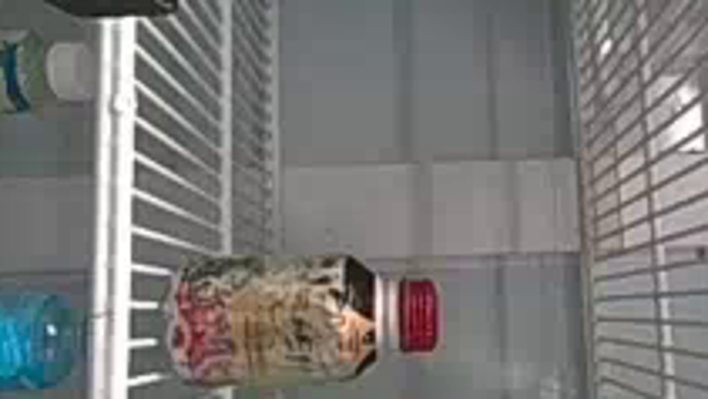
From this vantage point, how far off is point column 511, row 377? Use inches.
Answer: 24.4 inches.
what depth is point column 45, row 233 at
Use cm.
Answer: 66.6 centimetres.
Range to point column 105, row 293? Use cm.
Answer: 31.3 centimetres.
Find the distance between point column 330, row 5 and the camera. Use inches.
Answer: 26.9 inches.
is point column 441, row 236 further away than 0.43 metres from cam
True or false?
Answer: True.
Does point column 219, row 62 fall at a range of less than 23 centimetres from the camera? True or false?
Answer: False.
